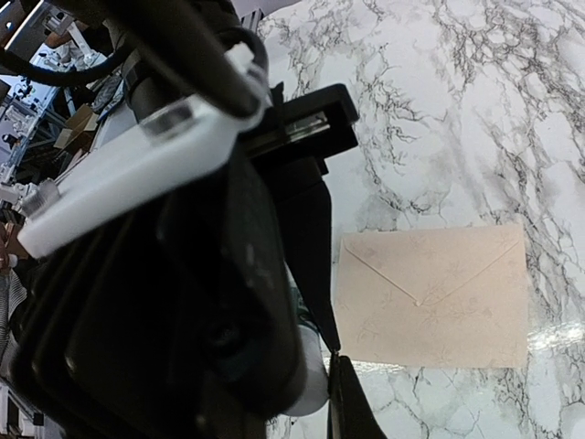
What's the camera depth reading for the spot at pixel (32, 181)?
Answer:
2.546 m
Estimate the distance from the camera to the spot at pixel (481, 216).
Answer:
0.228 m
Which is farther away in this picture, the spot at pixel (463, 260) or the spot at pixel (411, 201)?
Answer:
the spot at pixel (411, 201)
Quick sanity check: the spot at pixel (429, 106) more than 0.1 m out from the camera? (yes/no)
Answer:
yes
Out of the spot at pixel (358, 46) and the spot at pixel (366, 265), which is closer in?
Answer:
the spot at pixel (366, 265)
How far are the spot at pixel (32, 181) and the spot at pixel (411, 201) from each other?
Answer:
3.588 m
